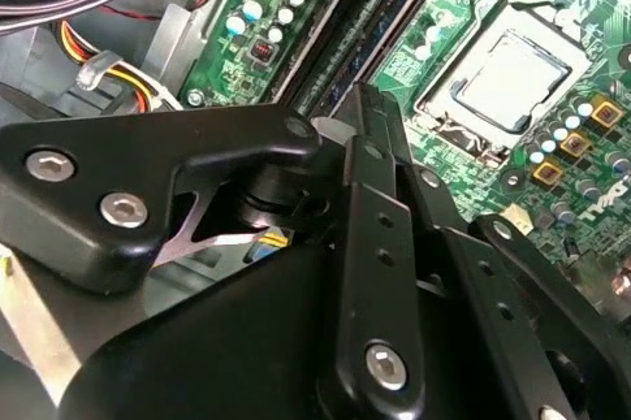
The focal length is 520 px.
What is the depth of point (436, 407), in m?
0.070
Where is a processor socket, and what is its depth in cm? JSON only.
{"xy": [511, 69], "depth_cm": 21.4}
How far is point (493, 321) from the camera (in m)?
0.081
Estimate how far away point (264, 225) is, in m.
0.114
